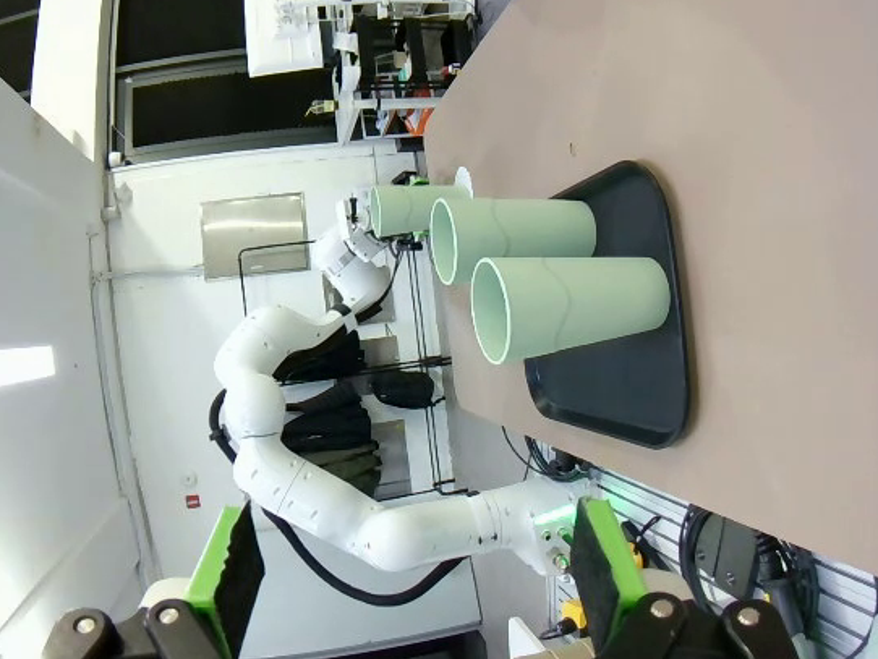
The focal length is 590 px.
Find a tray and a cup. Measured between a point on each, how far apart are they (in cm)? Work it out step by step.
Tray: pixel (621, 387), depth ≈ 57.5 cm
Cup: pixel (553, 303), depth ≈ 43.8 cm
Difference across the image ≈ 13.1 cm
Depth difference = 57.5 − 43.8 = 13.7 cm
Straight-line distance = √(difference across the image² + depth difference²) = √(13.1² + 13.7²) = 19.0 cm
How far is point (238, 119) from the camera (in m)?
4.101
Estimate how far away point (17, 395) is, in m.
2.328
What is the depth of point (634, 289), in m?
0.460
